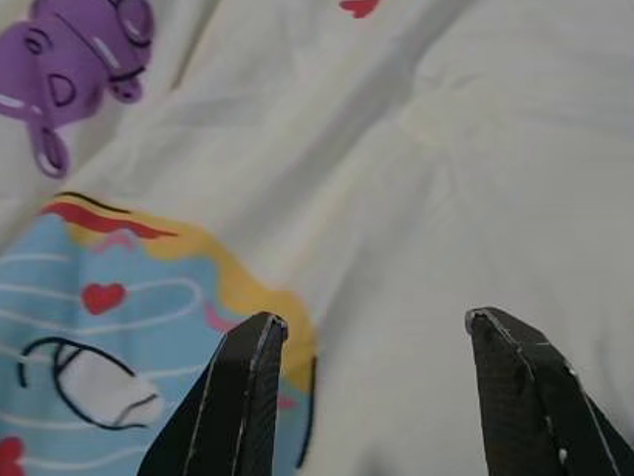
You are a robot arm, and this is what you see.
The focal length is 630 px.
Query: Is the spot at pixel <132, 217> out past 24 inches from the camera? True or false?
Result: False
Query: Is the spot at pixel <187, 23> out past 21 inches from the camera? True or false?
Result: False
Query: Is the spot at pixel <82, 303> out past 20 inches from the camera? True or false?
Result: False
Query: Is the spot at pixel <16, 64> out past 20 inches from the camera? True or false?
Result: False
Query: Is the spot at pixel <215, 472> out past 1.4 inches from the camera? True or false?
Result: True
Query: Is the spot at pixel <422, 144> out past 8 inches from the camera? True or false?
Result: True
